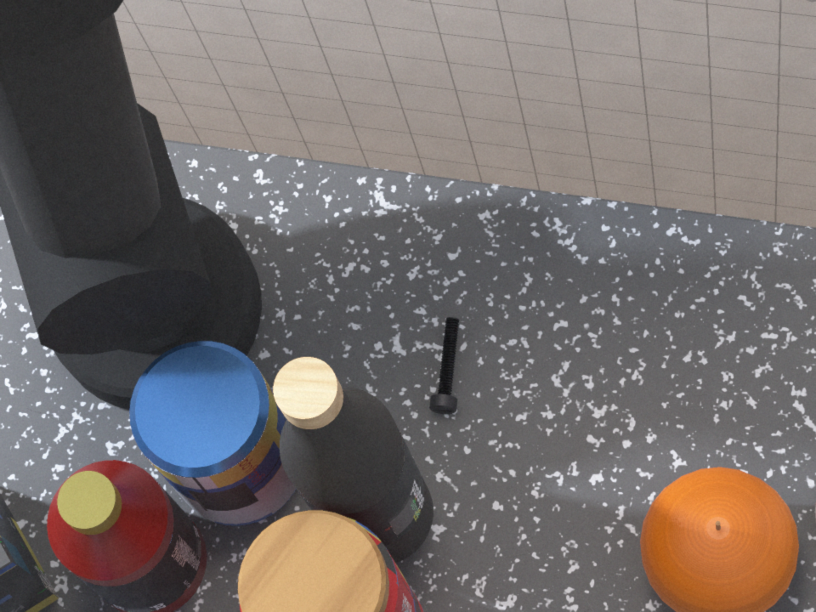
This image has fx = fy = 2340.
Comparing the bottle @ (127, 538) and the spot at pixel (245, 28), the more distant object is the spot at pixel (245, 28).
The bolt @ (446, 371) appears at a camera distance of 1.3 metres.
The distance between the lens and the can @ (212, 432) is 1.2 metres.
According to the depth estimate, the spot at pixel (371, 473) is 1.1 metres from the camera.
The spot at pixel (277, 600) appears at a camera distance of 1.1 metres.
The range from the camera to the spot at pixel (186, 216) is 1.2 metres.
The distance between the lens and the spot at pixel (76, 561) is 1.2 metres.
